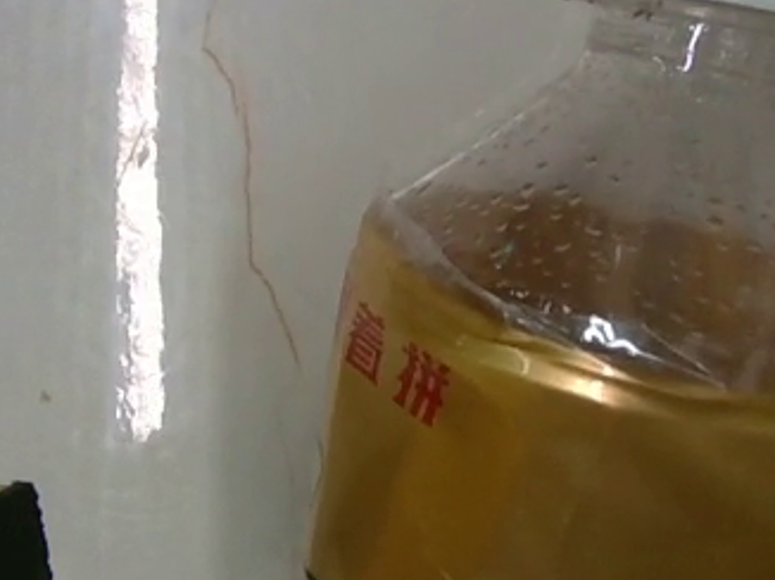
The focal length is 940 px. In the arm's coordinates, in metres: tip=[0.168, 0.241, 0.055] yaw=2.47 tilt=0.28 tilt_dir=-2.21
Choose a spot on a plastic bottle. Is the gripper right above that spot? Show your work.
Plastic bottle: at (654, 414)
Going straight down, the gripper lands at: (496, 533)
Gap right in the picture ~ 0.012 m
Gap up in the picture ~ 0.021 m
Picture right, in the arm's axes = (cos(yaw), sin(yaw)) = (cos(2.47), sin(2.47)) = (-0.783, 0.622)
Picture up, in the arm's axes = (-sin(yaw), cos(yaw)) = (-0.622, -0.783)
Move = gap right * picture right + gap up * picture up = 0.012 * (-0.783, 0.622) + 0.021 * (-0.622, -0.783) = (-0.022, -0.009) m
Goal = tip + move = (0.168, 0.241) + (-0.022, -0.009) = (0.146, 0.232) m
Distance to move = sqrt((-0.022)**2 + (-0.009)**2) = 0.024 m
Lined up (within 0.02 m)? 0.024 >= 0.02, so no
